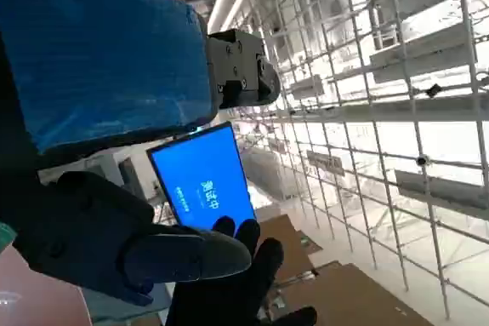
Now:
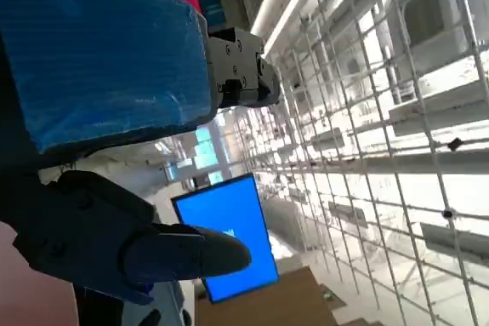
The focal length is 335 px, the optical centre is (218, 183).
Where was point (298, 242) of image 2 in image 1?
[276, 191]
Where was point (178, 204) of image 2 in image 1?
[154, 156]
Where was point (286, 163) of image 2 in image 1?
[265, 112]
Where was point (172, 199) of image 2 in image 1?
[147, 151]
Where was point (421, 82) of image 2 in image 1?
[404, 25]
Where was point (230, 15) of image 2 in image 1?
out of view
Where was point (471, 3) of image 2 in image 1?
out of view
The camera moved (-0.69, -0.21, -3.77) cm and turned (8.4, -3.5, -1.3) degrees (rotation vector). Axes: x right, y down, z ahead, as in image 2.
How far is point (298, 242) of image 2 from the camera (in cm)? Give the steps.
In image 1: (276, 191)
Lens distortion: small
Corrected for the turn = (276, 191) rotated by (-8.4, 3.5, 1.3) degrees = (298, 243)
Shift in y = 243 - 242 = 1 px, too small to triangulate
Depth by eye: about 604.0 cm
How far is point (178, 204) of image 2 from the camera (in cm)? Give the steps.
In image 1: (154, 156)
Lens distortion: small
Corrected for the turn = (154, 156) rotated by (-8.4, 3.5, 1.3) degrees = (175, 204)
Shift in x = 175 - 178 = -3 px, too small to triangulate
Depth by eye: about 127.8 cm
